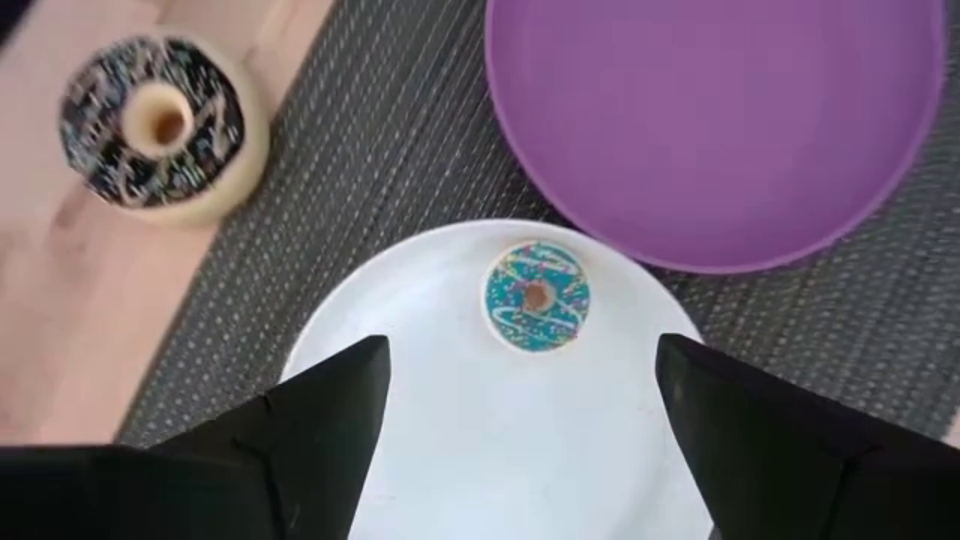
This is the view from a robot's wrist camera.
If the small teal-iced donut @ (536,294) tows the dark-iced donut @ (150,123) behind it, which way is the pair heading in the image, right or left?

Right

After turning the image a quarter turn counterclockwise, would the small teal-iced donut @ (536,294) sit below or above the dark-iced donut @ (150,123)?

Above

